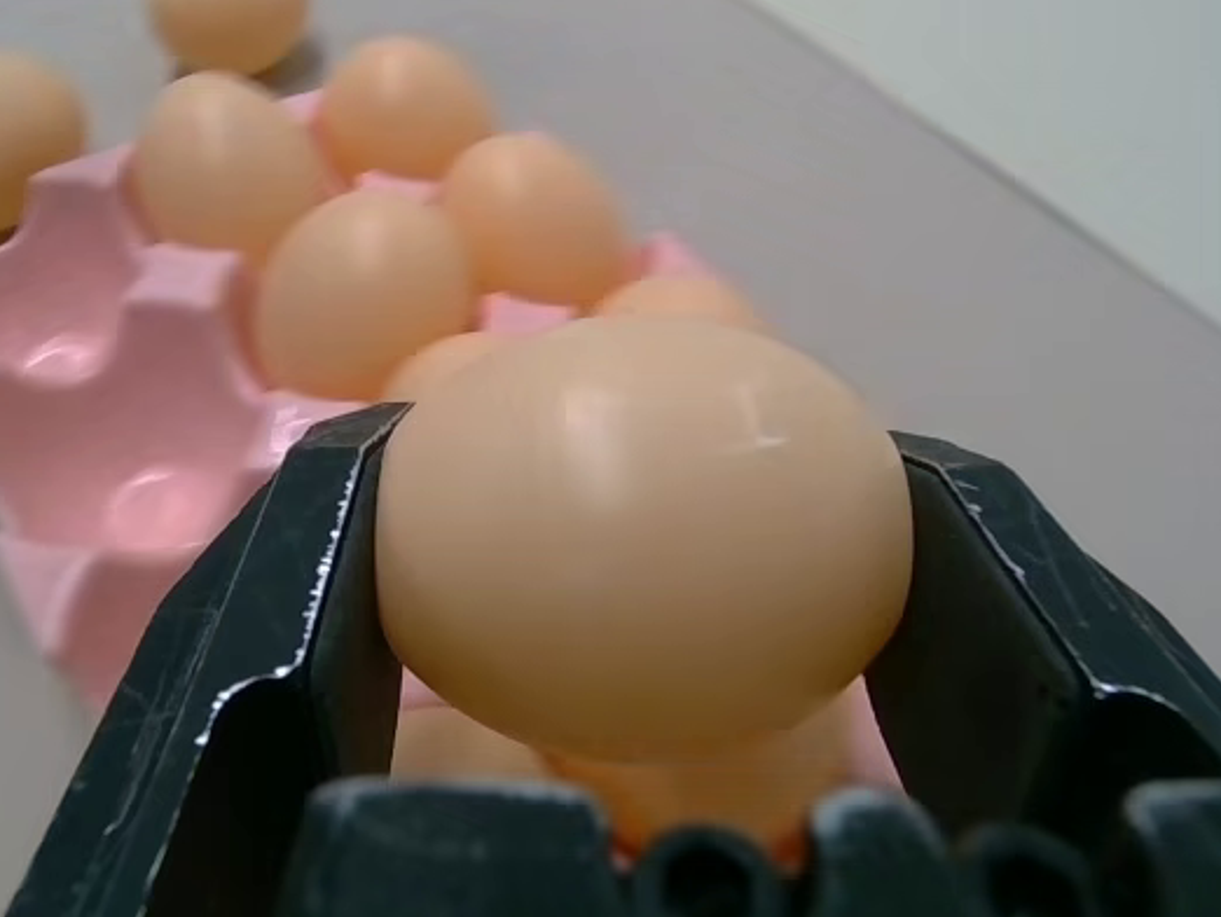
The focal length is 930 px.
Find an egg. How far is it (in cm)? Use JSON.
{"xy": [644, 529], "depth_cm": 6.9}
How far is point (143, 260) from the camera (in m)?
0.183
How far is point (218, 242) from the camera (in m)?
0.186
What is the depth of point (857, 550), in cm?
7.3
